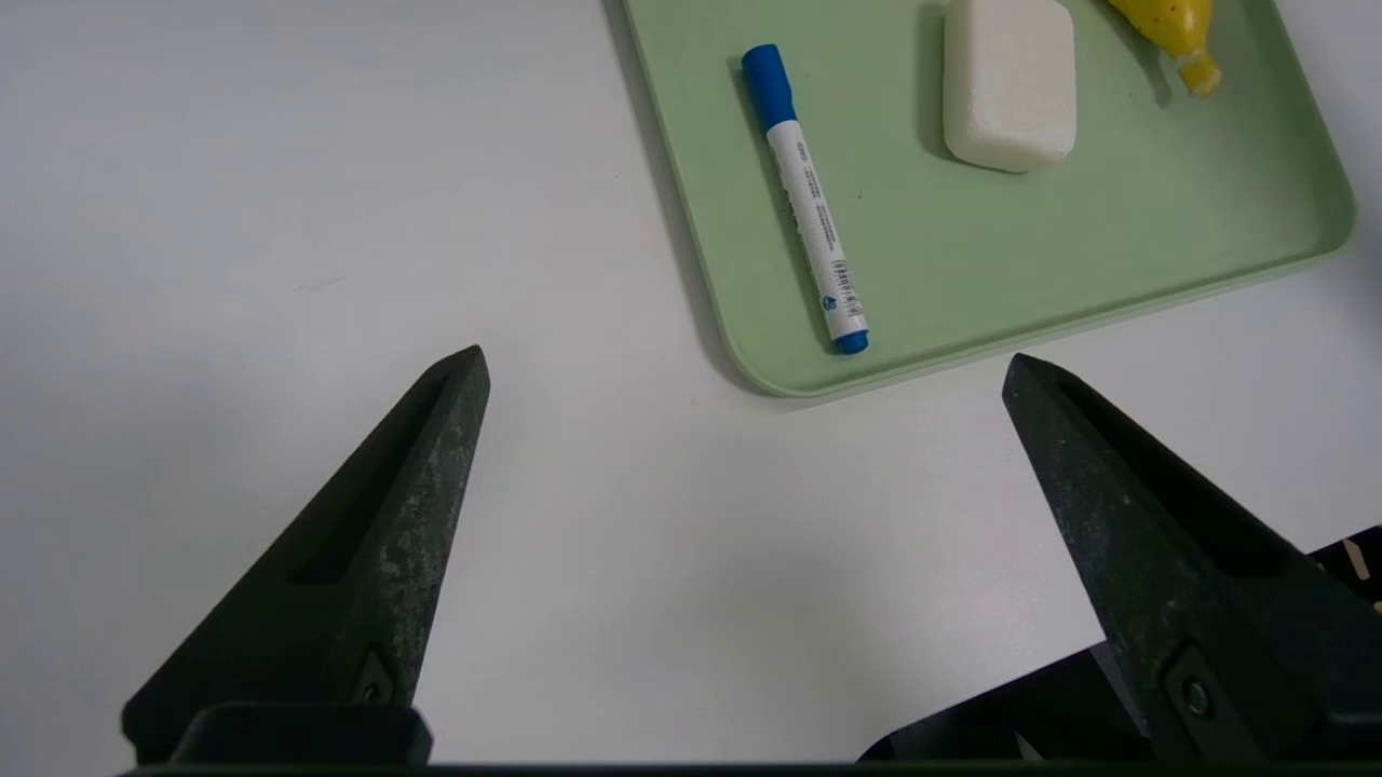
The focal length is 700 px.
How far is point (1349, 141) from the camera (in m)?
0.41
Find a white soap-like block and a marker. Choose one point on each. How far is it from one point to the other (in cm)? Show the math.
White soap-like block: at (1010, 36), depth: about 33.0 cm
Marker: at (764, 73), depth: about 31.1 cm
Difference across the image: about 12.3 cm
Depth difference = 33.0 - 31.1 = 1.9 cm
Distance = sqrt(difference across the image^2 + depth difference^2) = sqrt(12.3^2 + 1.9^2) = 12.4 cm
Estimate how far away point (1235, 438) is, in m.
0.35
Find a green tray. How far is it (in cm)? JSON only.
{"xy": [1196, 198], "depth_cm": 37.3}
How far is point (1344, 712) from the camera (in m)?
0.07
